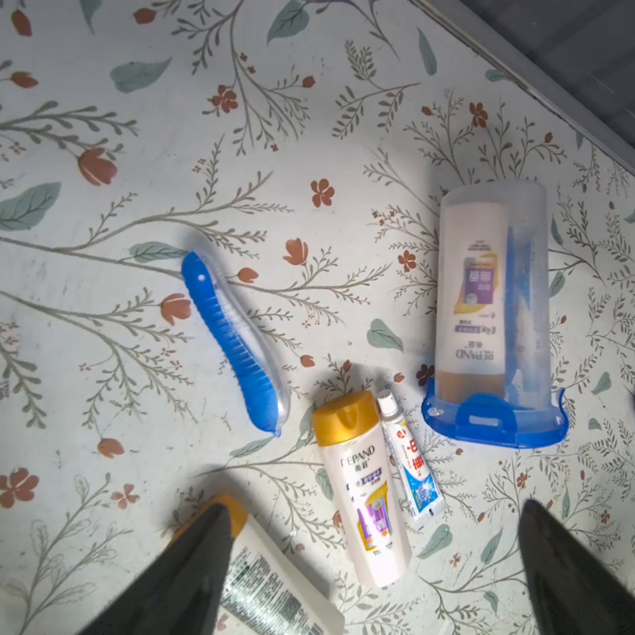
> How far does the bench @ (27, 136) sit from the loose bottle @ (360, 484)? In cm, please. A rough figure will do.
24 centimeters
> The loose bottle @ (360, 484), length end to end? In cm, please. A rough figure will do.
12 centimeters
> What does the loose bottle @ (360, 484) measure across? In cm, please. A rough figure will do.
4 centimeters
